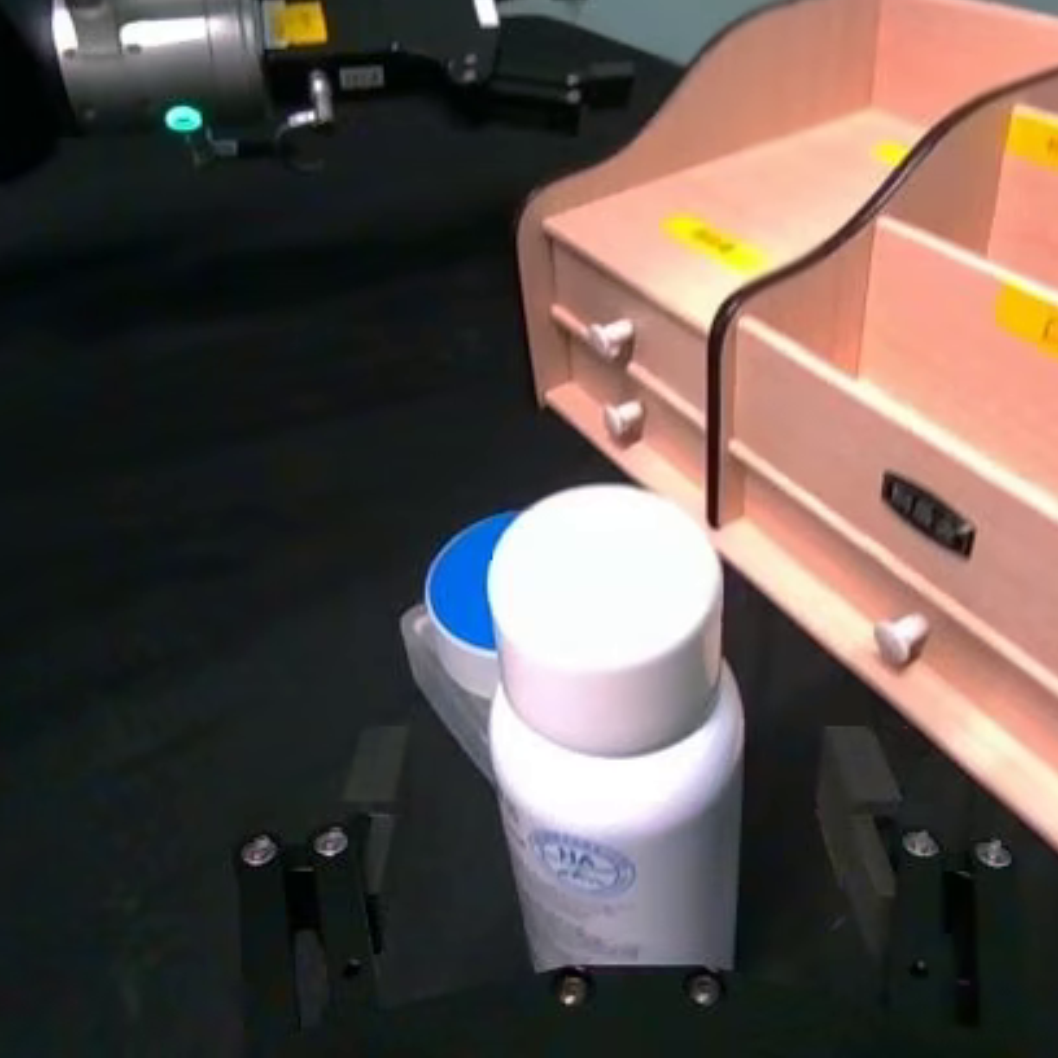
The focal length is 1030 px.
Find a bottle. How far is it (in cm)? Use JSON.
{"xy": [618, 706], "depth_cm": 14.6}
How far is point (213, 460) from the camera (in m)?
0.42
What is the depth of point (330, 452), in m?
0.42
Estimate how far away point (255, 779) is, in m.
0.30
